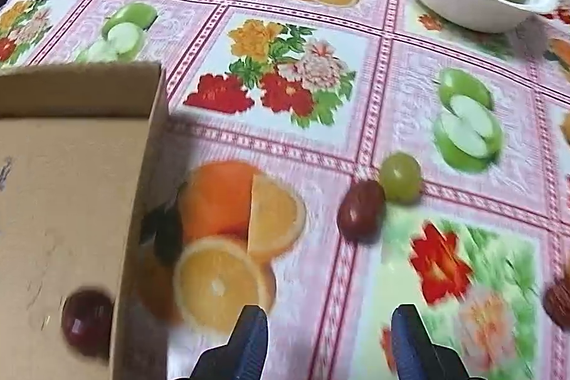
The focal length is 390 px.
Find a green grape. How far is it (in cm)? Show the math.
Position in the image: (399, 177)
Edge pixels: (400, 151), (400, 205)
Apparent size = 205 - 151 = 54 px
Physical size ≈ 2.7 cm
Depth = focal length * physical size / apparent size = 390 * 2.7 / 54 = 19.5 cm
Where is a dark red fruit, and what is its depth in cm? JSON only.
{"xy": [86, 314], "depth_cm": 12.1}
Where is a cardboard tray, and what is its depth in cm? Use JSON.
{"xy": [33, 93], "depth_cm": 16.8}
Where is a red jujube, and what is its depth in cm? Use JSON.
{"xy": [360, 211], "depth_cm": 17.5}
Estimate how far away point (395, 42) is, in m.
0.254
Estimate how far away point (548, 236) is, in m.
0.201
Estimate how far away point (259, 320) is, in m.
0.114
